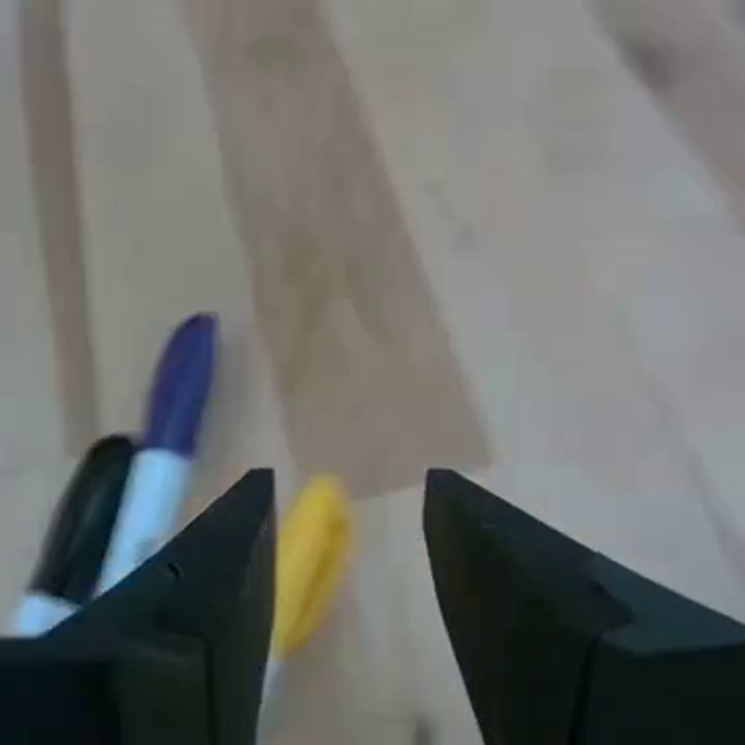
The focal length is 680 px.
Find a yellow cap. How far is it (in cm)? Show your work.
Position in the image: (309, 561)
Edges: (308, 633), (318, 476)
Size in the image = sqrt((318 - 308)**2 + (633 - 476)**2) = 157 px
True size ~ 3.3 cm
Depth = focal length * true size / size in the image = 680 * 3.3 / 157 = 14.3 cm
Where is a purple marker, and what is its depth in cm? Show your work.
Position in the image: (181, 392)
Edges: (140, 450), (190, 464)
Size in the image = sqrt((190 - 140)**2 + (464 - 450)**2) = 52 px
True size ~ 1.2 cm
Depth = focal length * true size / size in the image = 680 * 1.2 / 52 = 15.7 cm
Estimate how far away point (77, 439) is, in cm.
16.5
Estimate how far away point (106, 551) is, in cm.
14.3
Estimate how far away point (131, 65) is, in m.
0.23
